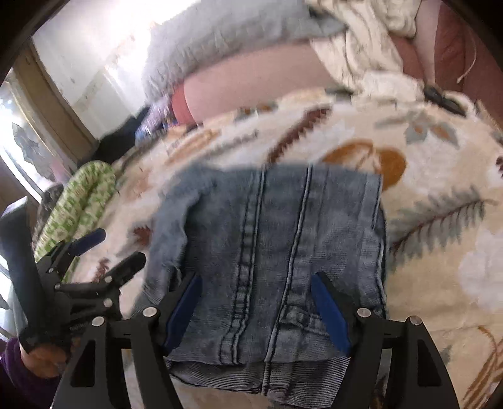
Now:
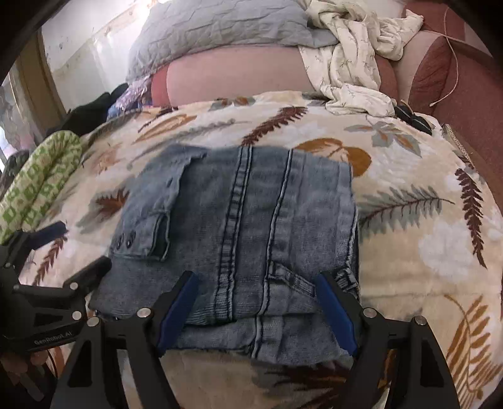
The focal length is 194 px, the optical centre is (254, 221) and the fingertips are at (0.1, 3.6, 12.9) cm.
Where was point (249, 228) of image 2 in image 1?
[264, 271]
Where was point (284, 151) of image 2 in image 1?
[302, 169]
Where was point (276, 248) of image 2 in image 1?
[292, 292]
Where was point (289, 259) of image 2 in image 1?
[305, 302]
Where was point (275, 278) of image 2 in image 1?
[286, 322]
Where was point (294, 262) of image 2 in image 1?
[311, 303]
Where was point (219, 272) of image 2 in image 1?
[232, 317]
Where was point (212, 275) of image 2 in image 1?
[224, 320]
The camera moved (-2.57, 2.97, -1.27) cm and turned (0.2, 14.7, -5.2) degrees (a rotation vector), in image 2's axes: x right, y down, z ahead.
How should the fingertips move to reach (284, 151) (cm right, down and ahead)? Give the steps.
Same point in image 1: (302, 169)
Lens distortion: small
Corrected for the turn = (302, 169) rotated by (-0.2, -14.7, 5.2) degrees = (256, 174)
Disparity in x = 256 - 284 = -28 px
Pixels from centre = 256 - 254 = 2 px
Depth = (focal length * move right - pixels from centre * move ahead) / disparity = (194 * (-2.57) - 2 * (-1.27)) / (-28) = (-498.58 - (-2.54)) / (-28) = -496.04 / (-28) = 17.7 cm
Right of the camera ≈ 2.9 cm
Down from the camera ≈ -6.8 cm
From the fingertips = (right, down, depth) - fingertips = (2.9, -6.8, 17.7) - (0.1, 3.6, 12.9) = (2.8, -10.4, 4.8) cm
Would closing now pinch that exact spot? no
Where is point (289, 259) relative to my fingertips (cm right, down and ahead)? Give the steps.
Same point in image 1: (305, 302)
Lens distortion: too large to triangulate
Depth ≈ 12.3 cm
Right of the camera = (x - centre x) * depth / focal length = (289 - 254) * 12.3 / 194 = 2.2 cm
Down from the camera = (y - centre y) * depth / focal length = (259 - 221) * 12.3 / 194 = 2.4 cm
From the fingertips = (right, down, depth) - fingertips = (2.2, 2.4, 12.3) - (0.1, 3.6, 12.9) = (2.1, -1.2, -0.6) cm
Would closing now pinch that exact spot? maybe
